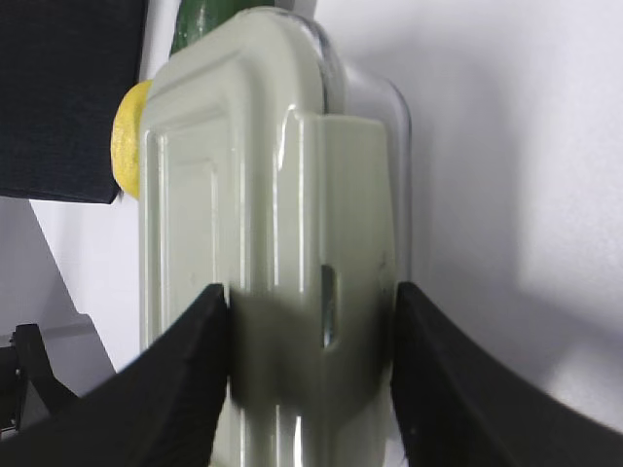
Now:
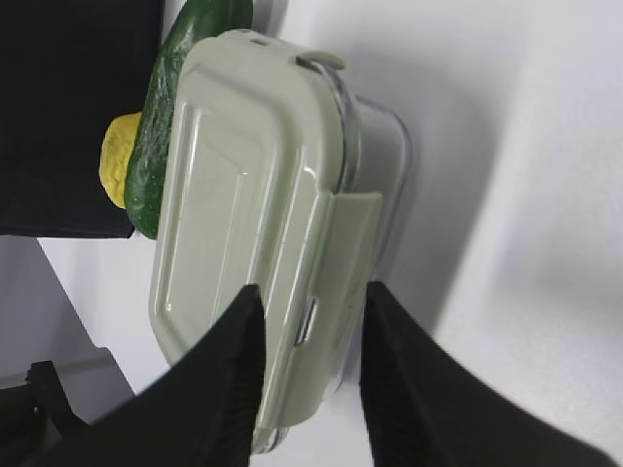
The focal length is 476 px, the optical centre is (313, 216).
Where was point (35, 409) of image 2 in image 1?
[17, 371]
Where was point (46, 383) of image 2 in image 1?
[30, 346]
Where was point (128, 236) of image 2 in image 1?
[110, 202]
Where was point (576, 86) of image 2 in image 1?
[585, 46]
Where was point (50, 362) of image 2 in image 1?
[35, 325]
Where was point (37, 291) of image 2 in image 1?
[28, 254]
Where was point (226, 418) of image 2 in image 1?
on the gripper
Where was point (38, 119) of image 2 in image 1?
[14, 72]
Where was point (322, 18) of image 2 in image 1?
out of view
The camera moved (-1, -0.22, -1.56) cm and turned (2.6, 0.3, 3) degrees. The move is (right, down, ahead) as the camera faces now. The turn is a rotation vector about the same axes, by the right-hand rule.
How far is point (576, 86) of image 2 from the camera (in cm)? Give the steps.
Same point in image 1: (585, 46)
Lens distortion: small
Without the rotation = (585, 46) rotated by (-2.6, -0.3, -3) degrees = (569, 57)
Disparity in y = 57 - 86 = -29 px
Pixels from centre = 57 - 216 = -159 px
Depth = (focal length × move down - pixels from centre × move ahead) / disparity = (476 × (-0.22) - (-159) × (-1.56)) / (-29) = (-104.72 - 248.04) / (-29) = -352.76 / (-29) = 12.2 cm
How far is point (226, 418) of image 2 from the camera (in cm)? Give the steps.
Same point in image 1: it moves with the camera, so can't triangulate
Estimated depth ≈ 7.0 cm
